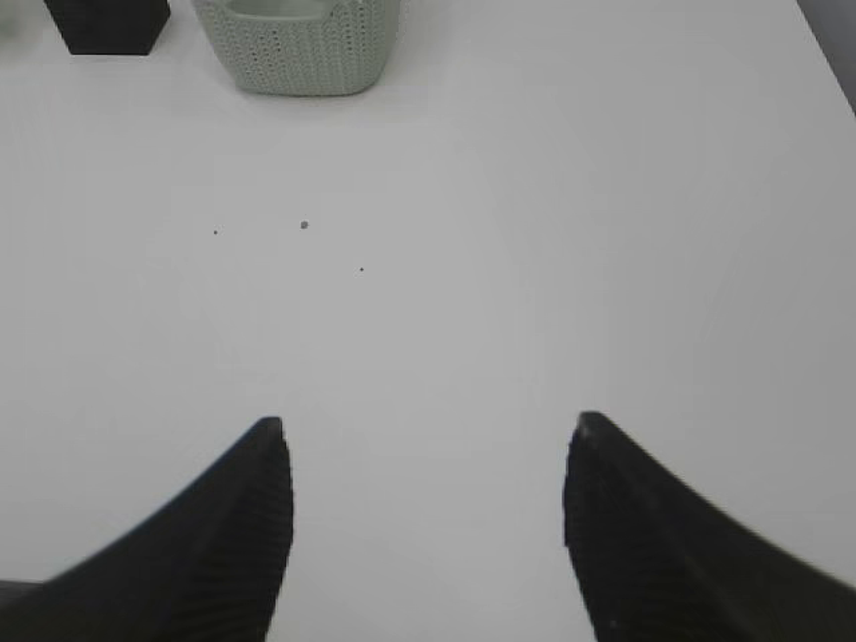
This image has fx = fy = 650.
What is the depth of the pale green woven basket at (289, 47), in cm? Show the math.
Real size ≈ 13.6 cm
Opposite edges: (214, 48), (391, 48)
Apparent size = 391 - 214 = 177 px
Distance = focal length × real size / apparent size = 650 × 13.6 / 177 = 49.9 cm
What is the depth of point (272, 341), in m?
0.397
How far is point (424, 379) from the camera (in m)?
0.378
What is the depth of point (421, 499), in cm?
33.7
